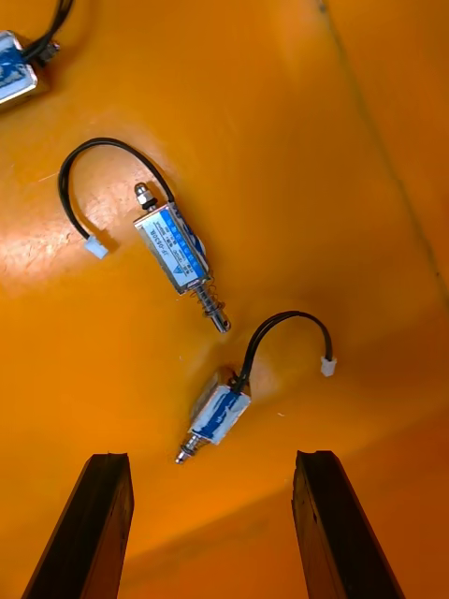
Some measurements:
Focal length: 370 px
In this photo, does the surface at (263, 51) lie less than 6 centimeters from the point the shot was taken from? no
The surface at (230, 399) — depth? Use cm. 15.2 centimeters
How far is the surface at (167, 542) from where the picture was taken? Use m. 0.196 meters
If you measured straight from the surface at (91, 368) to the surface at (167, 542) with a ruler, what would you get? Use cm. 11.2 centimeters
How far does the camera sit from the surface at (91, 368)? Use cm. 15.9 centimeters
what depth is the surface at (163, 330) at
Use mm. 154 millimeters
